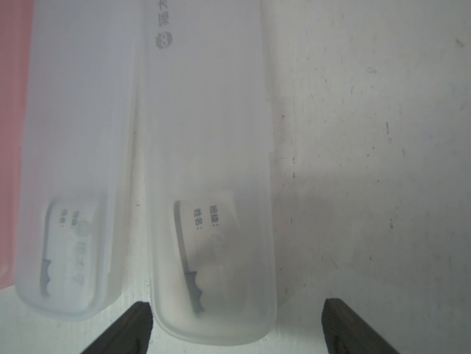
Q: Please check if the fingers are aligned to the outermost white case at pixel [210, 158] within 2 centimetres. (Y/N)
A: N
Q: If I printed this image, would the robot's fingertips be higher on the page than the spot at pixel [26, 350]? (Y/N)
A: Y
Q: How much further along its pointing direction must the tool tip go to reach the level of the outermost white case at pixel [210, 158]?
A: 54 millimetres
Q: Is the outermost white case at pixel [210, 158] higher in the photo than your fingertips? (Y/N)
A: Y
